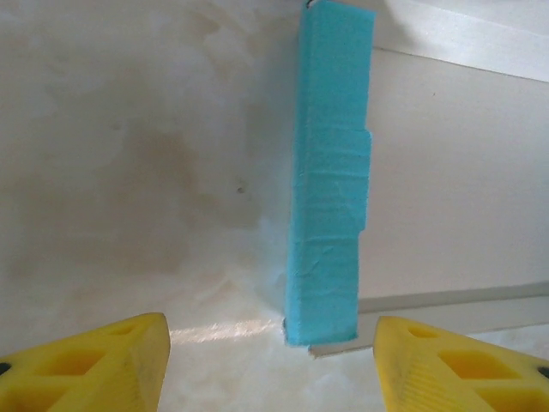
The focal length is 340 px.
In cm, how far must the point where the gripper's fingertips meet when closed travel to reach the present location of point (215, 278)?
5.6

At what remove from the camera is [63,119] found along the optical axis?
0.398 feet

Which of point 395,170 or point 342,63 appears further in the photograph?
point 395,170

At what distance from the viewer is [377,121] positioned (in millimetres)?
162

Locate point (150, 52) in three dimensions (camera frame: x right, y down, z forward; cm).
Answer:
(-4.5, -6.0, 12.8)

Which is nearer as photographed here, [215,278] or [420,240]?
[215,278]

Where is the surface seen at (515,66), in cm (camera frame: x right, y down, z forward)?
(13.8, -7.9, 18.6)

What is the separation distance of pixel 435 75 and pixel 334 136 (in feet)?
0.285

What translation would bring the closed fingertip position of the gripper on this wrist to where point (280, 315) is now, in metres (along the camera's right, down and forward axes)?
(0.004, 0.015, 0.061)

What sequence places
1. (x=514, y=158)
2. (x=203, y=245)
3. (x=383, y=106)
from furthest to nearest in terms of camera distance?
(x=514, y=158) → (x=383, y=106) → (x=203, y=245)

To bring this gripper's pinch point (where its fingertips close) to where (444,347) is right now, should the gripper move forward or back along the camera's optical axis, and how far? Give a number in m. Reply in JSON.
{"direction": "back", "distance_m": 0.022}

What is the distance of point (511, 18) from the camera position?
0.597ft

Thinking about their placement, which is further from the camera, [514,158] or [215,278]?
[514,158]

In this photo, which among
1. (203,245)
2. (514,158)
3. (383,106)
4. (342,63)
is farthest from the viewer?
(514,158)

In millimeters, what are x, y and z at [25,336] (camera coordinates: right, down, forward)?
(-90, 47, 123)

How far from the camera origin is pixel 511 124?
0.620 ft

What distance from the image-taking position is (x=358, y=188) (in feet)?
0.425

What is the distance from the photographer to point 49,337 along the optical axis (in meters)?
0.126

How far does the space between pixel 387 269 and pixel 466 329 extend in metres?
0.069

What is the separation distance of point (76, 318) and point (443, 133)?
7.45 inches

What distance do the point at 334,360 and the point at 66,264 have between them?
0.127 metres

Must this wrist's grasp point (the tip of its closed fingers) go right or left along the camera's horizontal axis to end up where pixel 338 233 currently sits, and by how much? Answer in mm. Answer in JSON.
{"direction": "right", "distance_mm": 25}

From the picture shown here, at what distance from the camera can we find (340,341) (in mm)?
129

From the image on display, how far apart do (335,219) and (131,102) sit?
0.089 m

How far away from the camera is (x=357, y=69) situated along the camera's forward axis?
0.123 meters

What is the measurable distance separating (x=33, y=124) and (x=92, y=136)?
19 mm

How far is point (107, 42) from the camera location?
0.405ft
